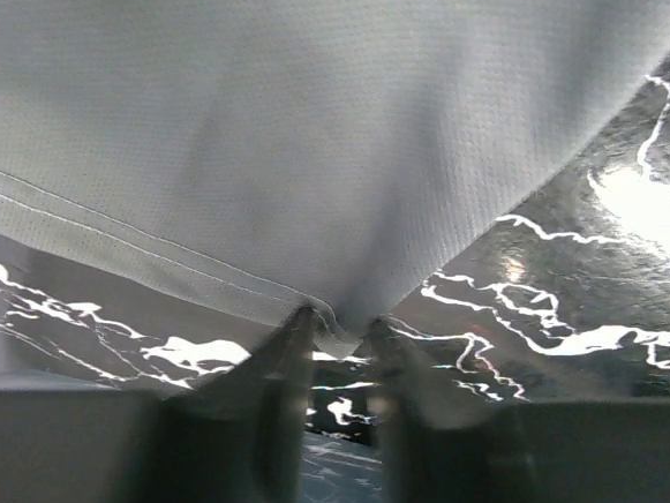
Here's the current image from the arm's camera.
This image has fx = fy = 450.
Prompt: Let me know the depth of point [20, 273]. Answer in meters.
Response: 0.142 m

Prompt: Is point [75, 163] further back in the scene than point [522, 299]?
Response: no

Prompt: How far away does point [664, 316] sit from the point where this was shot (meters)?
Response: 0.148 m

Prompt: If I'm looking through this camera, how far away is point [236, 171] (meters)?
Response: 0.112 m

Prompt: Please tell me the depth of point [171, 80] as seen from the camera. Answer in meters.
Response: 0.097 m

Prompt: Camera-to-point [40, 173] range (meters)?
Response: 0.114 m

